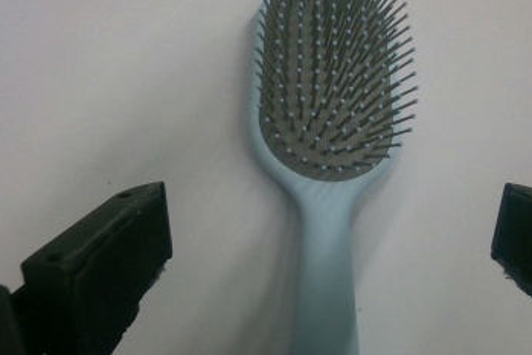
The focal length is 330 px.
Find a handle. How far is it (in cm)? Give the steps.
Pixel: (325, 335)
Endpoints: (299, 276), (351, 276)
Apparent size = 351 − 299 = 52 px
Actual size ≈ 2.2 cm
Distance = focal length × actual size ÷ apparent size = 330 × 2.2 ÷ 52 = 14.0 cm
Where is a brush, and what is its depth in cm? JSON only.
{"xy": [330, 116], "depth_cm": 14.5}
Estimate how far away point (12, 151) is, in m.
0.147
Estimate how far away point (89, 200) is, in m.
0.146
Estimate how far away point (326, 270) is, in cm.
13.6
